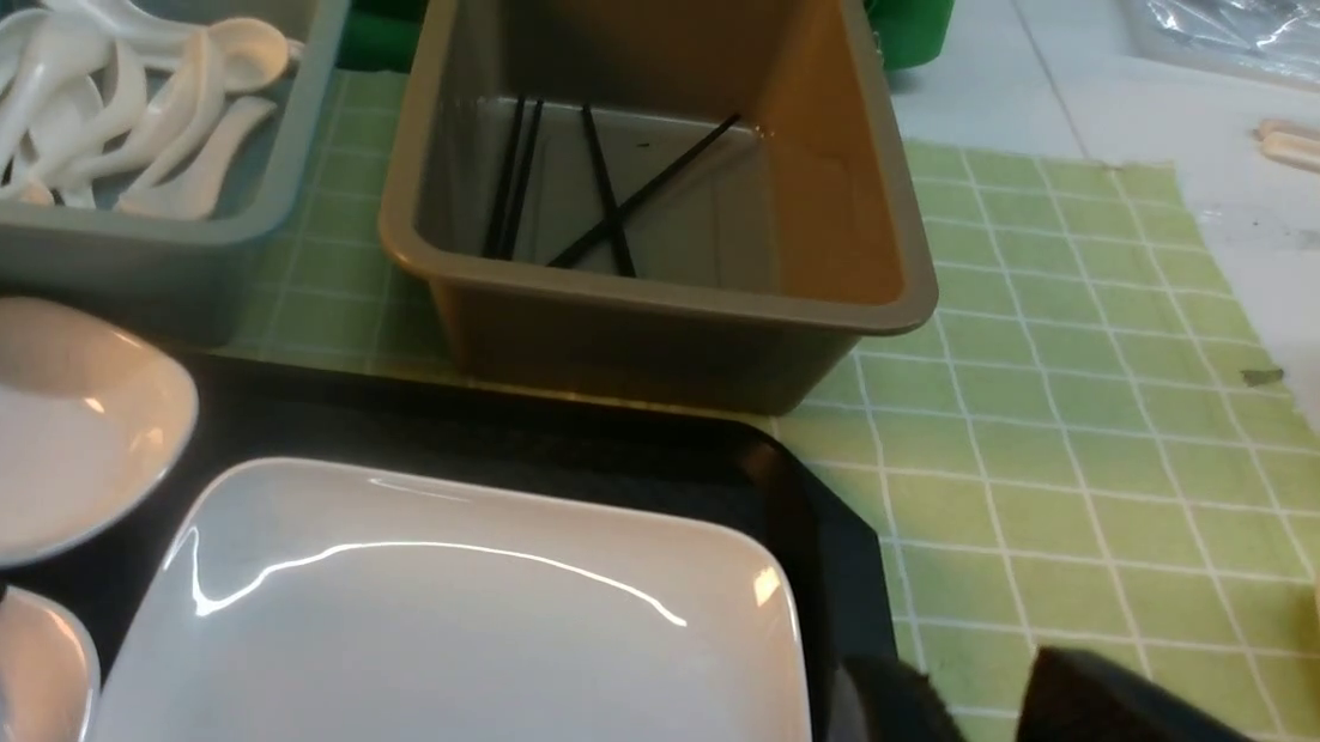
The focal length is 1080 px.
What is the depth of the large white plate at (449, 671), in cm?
38.7
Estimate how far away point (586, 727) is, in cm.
39.2
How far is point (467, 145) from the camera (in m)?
0.589
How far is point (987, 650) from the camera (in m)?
0.438
